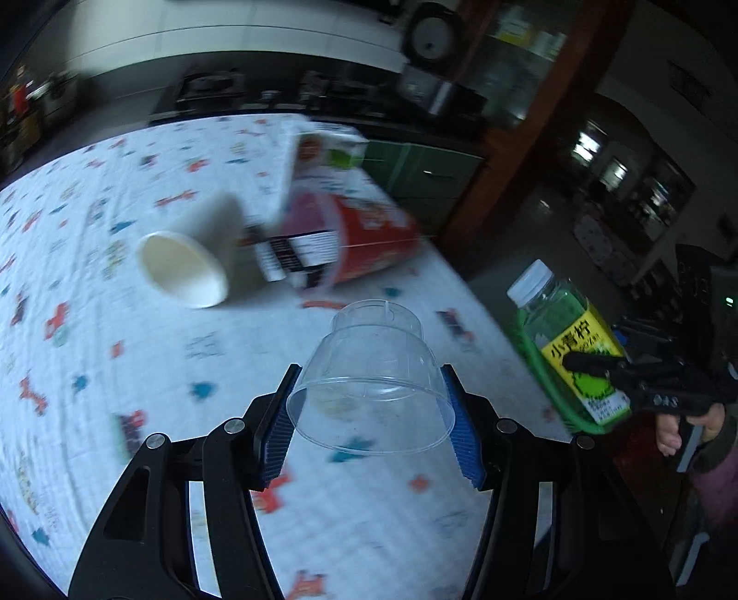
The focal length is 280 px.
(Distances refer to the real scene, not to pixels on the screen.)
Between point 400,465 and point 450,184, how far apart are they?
3.369ft

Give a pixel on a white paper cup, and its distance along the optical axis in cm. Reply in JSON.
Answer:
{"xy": [189, 263], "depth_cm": 16.9}

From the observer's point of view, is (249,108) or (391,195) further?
(391,195)

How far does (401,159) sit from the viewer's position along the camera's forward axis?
79.0 centimetres

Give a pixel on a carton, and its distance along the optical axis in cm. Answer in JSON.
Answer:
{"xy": [332, 150], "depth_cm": 21.8}

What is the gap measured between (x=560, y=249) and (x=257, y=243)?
319.0 cm

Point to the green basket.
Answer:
(553, 379)

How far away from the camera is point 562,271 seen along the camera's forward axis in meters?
2.239

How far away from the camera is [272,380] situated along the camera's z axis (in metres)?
0.181

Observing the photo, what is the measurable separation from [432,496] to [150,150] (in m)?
0.559

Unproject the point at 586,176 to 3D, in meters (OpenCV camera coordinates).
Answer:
(3.701, -2.097, 3.507)

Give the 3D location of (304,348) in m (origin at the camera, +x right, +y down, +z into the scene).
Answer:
(-0.050, 0.037, 0.204)

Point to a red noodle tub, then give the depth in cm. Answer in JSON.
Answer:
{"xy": [350, 240], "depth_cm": 19.5}

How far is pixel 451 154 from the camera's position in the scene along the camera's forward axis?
2.840 ft

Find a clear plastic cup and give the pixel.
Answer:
[373, 369]

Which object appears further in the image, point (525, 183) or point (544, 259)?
point (544, 259)

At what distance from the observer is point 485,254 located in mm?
1393

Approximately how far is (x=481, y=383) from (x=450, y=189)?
0.956 metres

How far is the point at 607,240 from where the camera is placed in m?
2.625

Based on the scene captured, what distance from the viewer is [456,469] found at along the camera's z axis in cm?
17.7

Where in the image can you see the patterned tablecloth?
(115, 369)

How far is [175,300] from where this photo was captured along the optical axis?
0.189 metres

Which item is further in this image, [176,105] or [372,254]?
[176,105]
